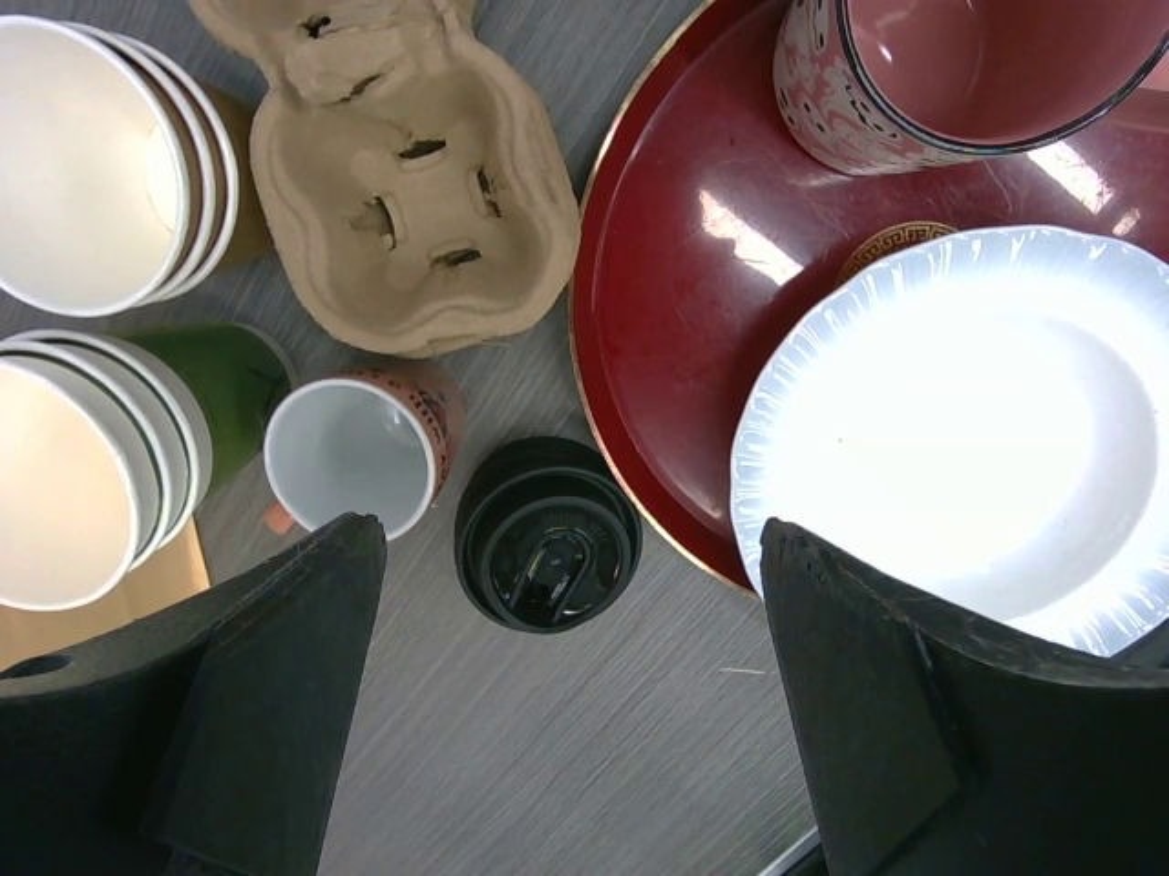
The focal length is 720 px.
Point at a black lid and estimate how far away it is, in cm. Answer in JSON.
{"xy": [545, 528], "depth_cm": 31.8}
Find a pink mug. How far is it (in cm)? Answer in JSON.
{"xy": [1009, 53], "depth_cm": 26.1}
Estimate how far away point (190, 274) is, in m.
0.247
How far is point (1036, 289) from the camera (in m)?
0.280
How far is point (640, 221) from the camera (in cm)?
31.8
